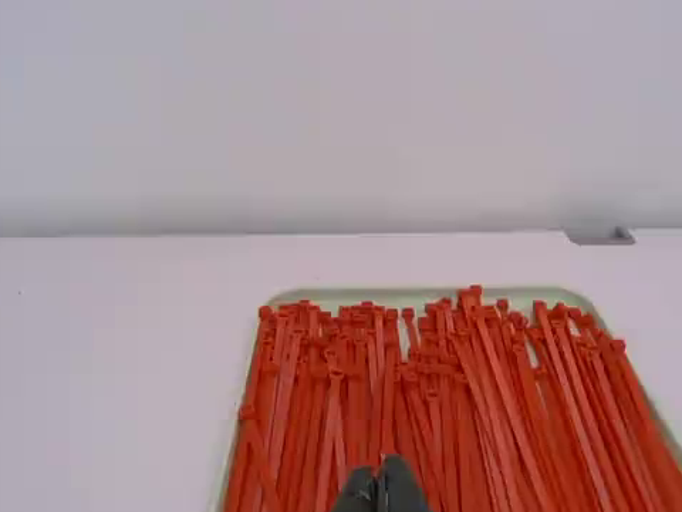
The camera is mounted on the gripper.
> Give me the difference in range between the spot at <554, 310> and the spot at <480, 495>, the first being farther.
14.6 cm
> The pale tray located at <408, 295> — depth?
45.9 cm
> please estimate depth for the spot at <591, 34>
49.9 cm
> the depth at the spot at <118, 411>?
35.7 cm
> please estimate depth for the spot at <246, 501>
28.9 cm
